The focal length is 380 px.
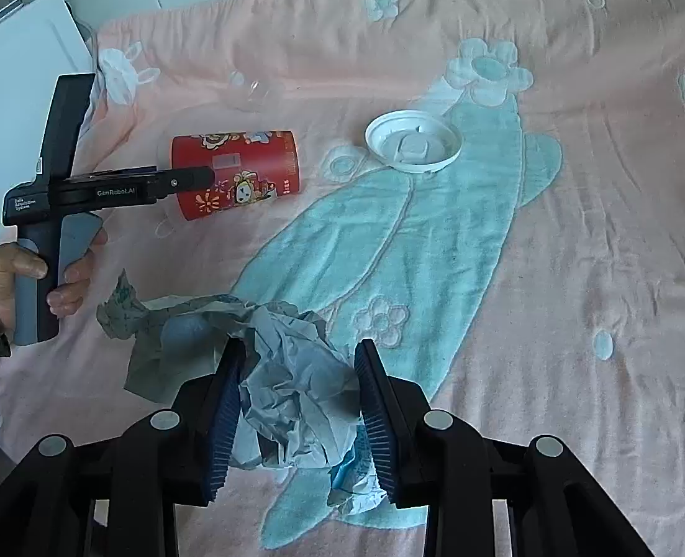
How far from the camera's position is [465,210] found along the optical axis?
31.1 centimetres

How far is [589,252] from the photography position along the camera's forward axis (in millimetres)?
272

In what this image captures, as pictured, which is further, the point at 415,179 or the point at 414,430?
the point at 415,179

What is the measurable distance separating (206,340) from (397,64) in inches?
15.02

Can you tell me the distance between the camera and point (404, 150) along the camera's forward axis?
0.36 metres

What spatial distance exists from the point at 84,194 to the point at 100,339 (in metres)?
0.13

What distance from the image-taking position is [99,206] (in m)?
0.21

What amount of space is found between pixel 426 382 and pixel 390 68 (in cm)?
33.7

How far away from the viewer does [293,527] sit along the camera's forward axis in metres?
0.19

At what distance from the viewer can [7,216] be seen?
0.18 meters

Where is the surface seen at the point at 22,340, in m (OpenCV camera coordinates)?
(-0.245, 0.054, 0.217)

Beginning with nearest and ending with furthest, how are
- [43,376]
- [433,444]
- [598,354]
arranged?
[433,444], [598,354], [43,376]

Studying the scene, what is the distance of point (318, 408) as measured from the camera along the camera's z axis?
0.12m

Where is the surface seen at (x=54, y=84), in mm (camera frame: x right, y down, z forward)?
(-375, -254, 349)

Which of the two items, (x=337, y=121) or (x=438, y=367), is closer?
(x=438, y=367)

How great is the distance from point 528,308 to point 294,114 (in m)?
0.33

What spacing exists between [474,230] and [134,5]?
54.1cm

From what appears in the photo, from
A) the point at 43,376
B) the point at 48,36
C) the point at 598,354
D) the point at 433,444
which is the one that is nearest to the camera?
the point at 433,444

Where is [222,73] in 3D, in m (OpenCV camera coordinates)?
(-0.152, -0.268, 0.429)

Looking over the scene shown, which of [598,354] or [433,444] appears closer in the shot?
[433,444]

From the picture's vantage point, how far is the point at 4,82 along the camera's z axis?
27.3 centimetres

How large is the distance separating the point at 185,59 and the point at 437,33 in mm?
323

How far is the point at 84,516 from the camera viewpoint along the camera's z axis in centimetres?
5.5
